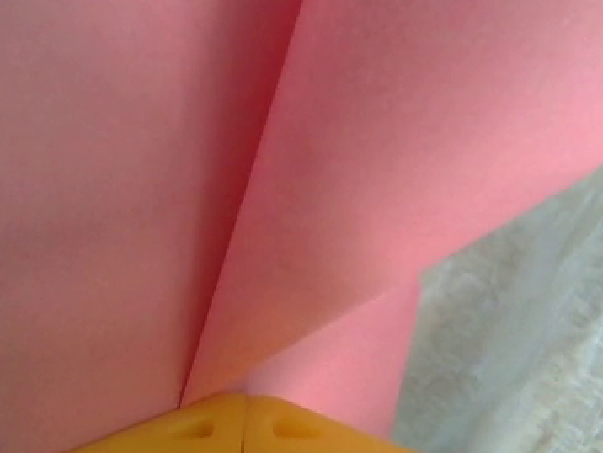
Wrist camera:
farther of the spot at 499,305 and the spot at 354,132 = spot at 499,305
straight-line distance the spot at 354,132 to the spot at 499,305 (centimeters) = 9.6
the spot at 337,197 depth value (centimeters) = 7.9
